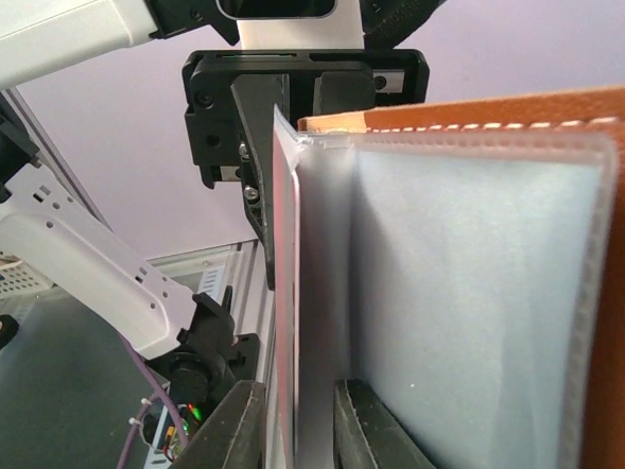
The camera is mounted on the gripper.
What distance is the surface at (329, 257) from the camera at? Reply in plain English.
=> The surface at (329, 257) has a depth from the camera of 9 cm.
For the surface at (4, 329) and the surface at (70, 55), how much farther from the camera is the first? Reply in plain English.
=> Behind the surface at (70, 55), at a greater camera distance, sits the surface at (4, 329), by 48 cm.
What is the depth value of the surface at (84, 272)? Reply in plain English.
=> The estimated depth of the surface at (84, 272) from the camera is 37 cm.
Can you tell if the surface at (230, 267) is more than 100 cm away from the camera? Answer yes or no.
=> No.
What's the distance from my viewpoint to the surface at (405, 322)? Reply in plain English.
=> The surface at (405, 322) lies at roughly 8 cm from the camera.
